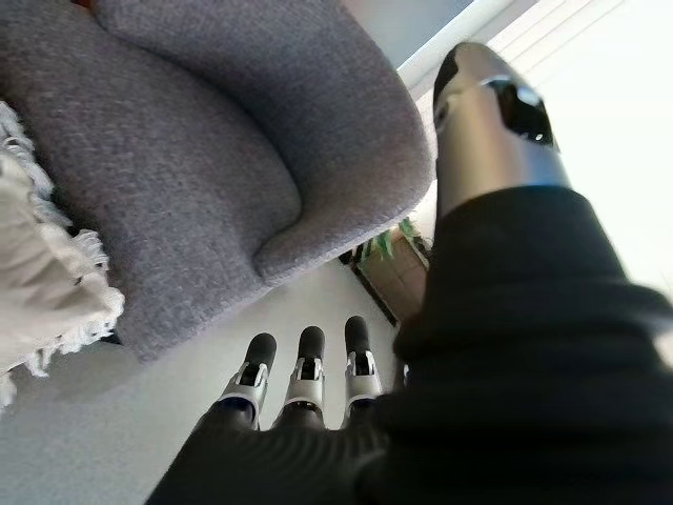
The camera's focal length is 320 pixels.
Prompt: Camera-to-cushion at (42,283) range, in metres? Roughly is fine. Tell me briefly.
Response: From the lens, the cushion at (42,283) is about 0.35m away.

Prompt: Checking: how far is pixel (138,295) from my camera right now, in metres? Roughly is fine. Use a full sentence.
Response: From where the picture was taken, pixel (138,295) is about 0.43m away.

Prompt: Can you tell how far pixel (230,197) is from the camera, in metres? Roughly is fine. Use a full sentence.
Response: Seen from the camera, pixel (230,197) lies at a depth of 0.61m.

